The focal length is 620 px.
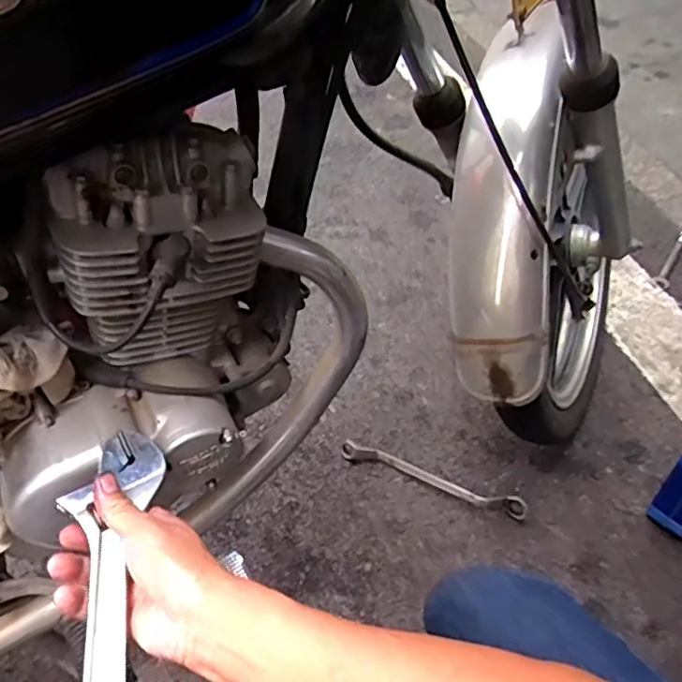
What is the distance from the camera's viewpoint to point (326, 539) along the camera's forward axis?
92.2 cm

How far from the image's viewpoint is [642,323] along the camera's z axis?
1.140m

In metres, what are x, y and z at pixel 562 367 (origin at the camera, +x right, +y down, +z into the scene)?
(0.359, 0.043, 1.001)

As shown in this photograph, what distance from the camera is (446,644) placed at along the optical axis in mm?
371

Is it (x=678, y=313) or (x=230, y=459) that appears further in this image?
(x=678, y=313)

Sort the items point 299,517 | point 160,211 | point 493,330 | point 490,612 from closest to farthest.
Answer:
point 160,211, point 490,612, point 493,330, point 299,517

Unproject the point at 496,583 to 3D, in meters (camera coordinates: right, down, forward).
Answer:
(0.165, 0.256, 0.654)

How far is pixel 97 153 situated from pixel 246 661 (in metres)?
0.353

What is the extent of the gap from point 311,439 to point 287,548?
0.183m

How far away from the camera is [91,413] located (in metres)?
0.518

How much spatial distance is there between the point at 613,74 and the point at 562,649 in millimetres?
543

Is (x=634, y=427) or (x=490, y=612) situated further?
(x=634, y=427)

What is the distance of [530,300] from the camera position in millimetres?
649

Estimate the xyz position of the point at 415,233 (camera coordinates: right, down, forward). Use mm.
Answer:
(160, -231, 1331)

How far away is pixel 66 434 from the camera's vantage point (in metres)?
0.506

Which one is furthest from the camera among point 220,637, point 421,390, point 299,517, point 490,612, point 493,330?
point 421,390

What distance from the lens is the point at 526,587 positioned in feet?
2.112

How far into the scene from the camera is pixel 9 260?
46.4 centimetres

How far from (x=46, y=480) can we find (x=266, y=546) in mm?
492

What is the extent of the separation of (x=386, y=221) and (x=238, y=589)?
108.9 centimetres

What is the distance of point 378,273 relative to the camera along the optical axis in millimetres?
1277

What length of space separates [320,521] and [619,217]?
59.6 cm

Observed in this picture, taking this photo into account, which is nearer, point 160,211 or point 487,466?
point 160,211
